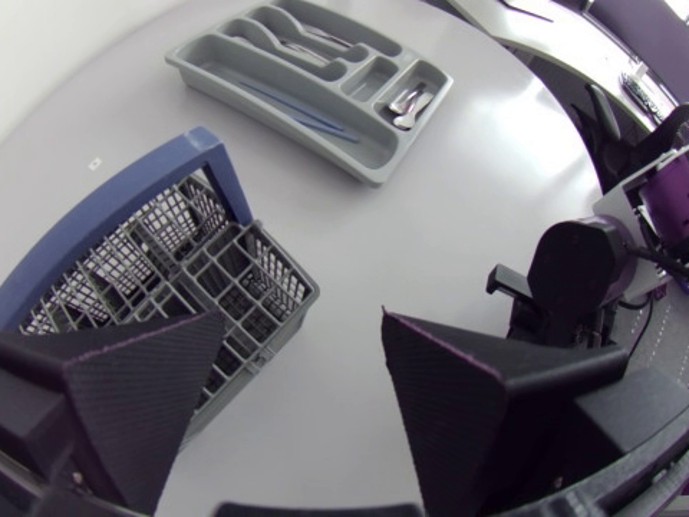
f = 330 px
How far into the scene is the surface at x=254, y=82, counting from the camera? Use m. roughly 0.413 metres
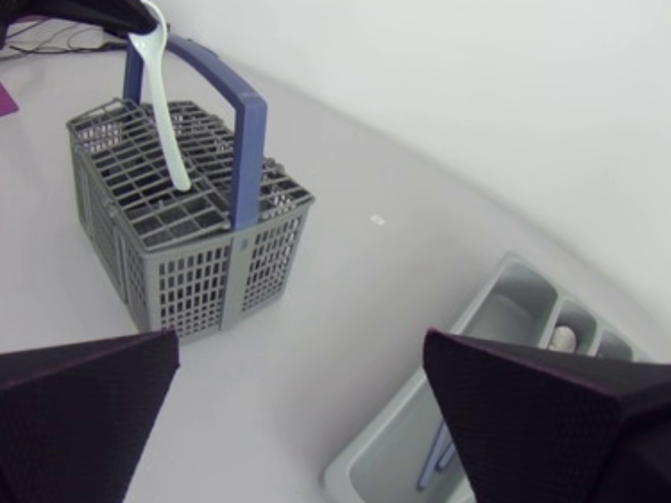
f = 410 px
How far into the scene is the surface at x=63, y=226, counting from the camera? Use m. roughly 0.376 metres
